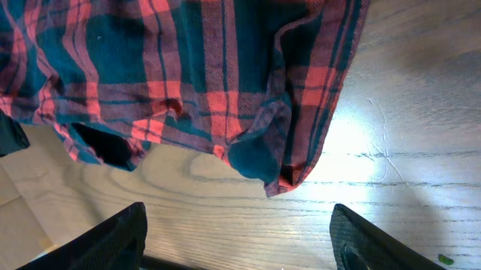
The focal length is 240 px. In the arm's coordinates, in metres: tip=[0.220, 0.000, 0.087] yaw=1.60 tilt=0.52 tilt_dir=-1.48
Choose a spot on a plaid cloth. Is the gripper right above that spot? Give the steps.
Plaid cloth: at (207, 76)
Where the gripper would land: (303, 137)
Offset right in the picture ~ -0.056 m
Offset up in the picture ~ 0.039 m
Picture right, in the arm's axes = (cos(yaw), sin(yaw)) = (cos(1.60), sin(1.60)) = (-0.029, 1.000)
Picture up, in the arm's axes = (-sin(yaw), cos(yaw)) = (-1.000, -0.029)
Move = offset right * picture right + offset up * picture up = -0.056 * (-0.029, 1.000) + 0.039 * (-1.000, -0.029) = (-0.037, -0.057) m
Goal = tip + move = (0.220, 0.000) + (-0.037, -0.057) = (0.183, -0.057) m
Length of the move = sqrt((-0.037)**2 + (-0.057)**2) = 0.068 m
Lined up (within 0.02 m)? 0.068 >= 0.02, so no
